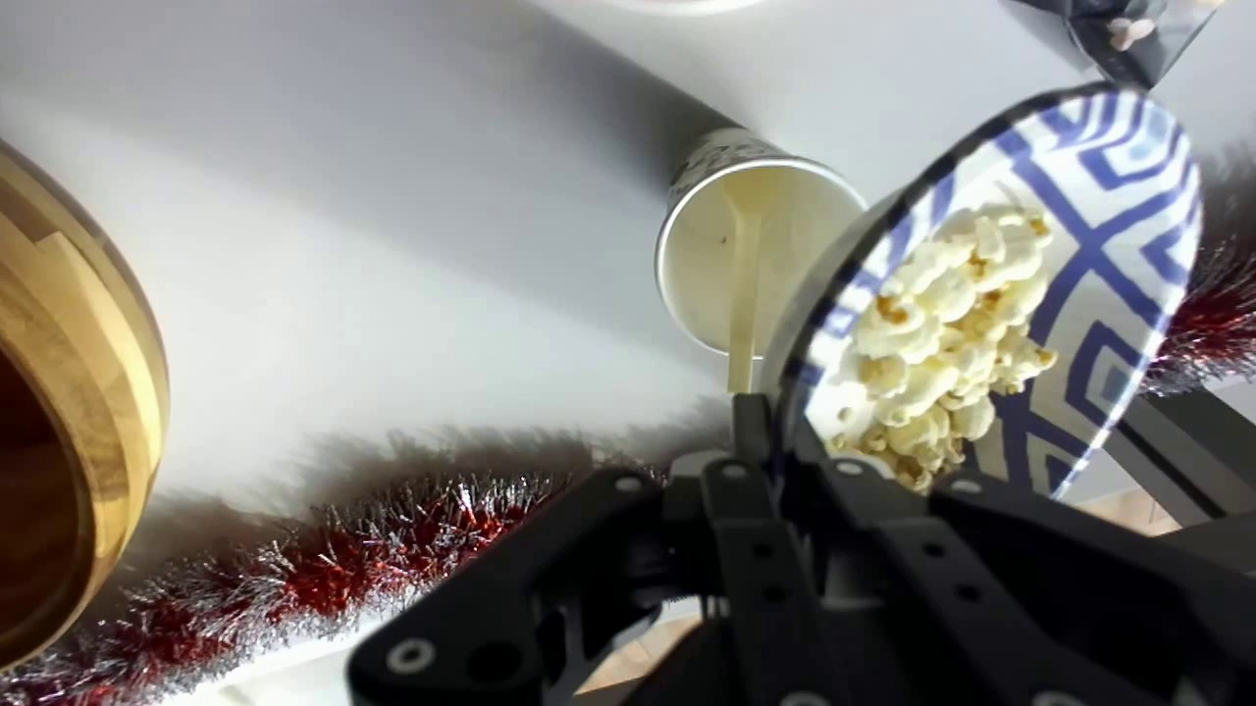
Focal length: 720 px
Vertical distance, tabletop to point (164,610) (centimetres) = 4
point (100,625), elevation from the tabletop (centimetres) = 4
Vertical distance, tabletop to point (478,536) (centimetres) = 4
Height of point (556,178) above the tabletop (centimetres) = 0
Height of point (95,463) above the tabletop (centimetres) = 14
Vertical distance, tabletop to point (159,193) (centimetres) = 0
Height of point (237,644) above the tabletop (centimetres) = 6
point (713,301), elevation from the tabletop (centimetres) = 9
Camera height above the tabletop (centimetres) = 38
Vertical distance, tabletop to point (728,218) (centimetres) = 5
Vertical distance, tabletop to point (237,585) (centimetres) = 4
